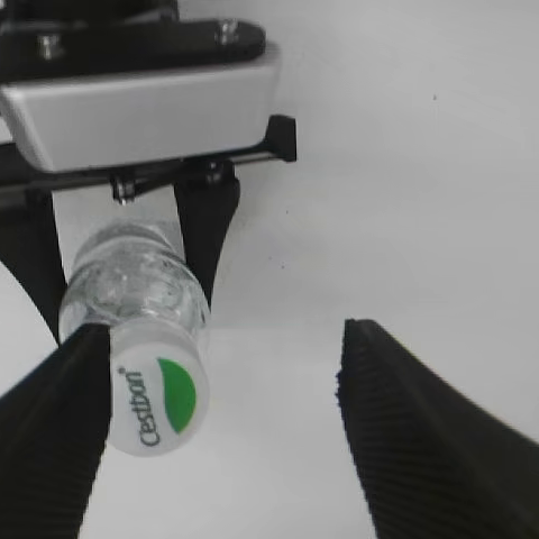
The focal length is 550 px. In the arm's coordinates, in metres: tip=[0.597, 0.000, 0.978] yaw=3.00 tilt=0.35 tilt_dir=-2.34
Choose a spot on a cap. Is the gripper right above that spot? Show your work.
Cap: pixel (161, 403)
Where the gripper would land: (180, 291)
Gap right in the image ≈ -0.013 m
Gap up in the image ≈ -0.018 m
Image right, in the arm's axes = (cos(yaw), sin(yaw)) = (cos(3.00), sin(3.00)) = (-0.990, 0.141)
Image up, in the arm's axes = (-sin(yaw), cos(yaw)) = (-0.141, -0.990)
Move = gap right × image right + gap up × image up = -0.013 × (-0.990, 0.141) + (-0.018) × (-0.141, -0.990) = (0.015, 0.016) m
Goal = tip + move = (0.597, 0.000) + (0.015, 0.016) = (0.612, 0.016) m
Length of the move = √(0.015² + 0.016²) = 0.022 m
Lined up (within 0.02 m)? 0.022 ≥ 0.02, so no
